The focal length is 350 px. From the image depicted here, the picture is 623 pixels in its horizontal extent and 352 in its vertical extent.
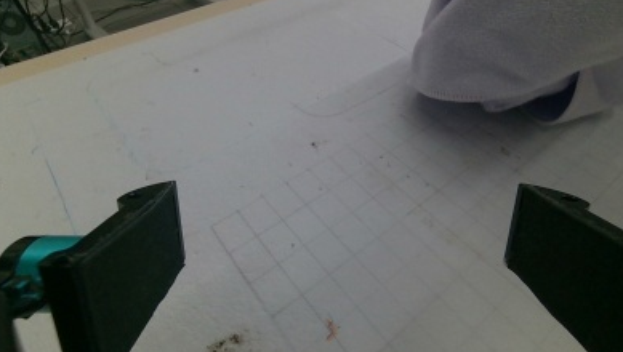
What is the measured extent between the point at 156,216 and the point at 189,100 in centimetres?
24.7

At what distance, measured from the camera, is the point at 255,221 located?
0.22 m

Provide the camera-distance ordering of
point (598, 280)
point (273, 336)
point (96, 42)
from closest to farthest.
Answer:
1. point (598, 280)
2. point (273, 336)
3. point (96, 42)

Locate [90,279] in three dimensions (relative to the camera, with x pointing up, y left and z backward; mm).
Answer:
(-18, 39, -60)

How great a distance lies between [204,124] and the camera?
0.29 m

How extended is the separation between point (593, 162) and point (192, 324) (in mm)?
296

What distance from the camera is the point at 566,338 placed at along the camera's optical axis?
0.18 m

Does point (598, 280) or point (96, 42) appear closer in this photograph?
point (598, 280)

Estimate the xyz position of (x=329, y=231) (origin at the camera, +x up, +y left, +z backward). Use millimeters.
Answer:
(-35, -11, -219)

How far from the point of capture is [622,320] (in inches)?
2.42

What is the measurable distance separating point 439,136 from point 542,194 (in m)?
0.20

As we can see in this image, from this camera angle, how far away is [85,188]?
0.793 ft

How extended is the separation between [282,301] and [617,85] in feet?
0.99

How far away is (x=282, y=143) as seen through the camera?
0.890ft

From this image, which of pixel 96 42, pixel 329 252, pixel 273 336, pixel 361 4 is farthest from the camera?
pixel 361 4

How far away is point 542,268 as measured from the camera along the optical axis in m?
0.08

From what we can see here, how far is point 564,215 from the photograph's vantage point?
7.4cm

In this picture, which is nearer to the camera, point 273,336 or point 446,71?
point 273,336

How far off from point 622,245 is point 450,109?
254mm

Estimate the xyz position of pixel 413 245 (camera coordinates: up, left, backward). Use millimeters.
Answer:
(-43, -63, -213)

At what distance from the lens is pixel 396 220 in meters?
0.23

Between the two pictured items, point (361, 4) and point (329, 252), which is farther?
point (361, 4)

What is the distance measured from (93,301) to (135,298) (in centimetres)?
1.3
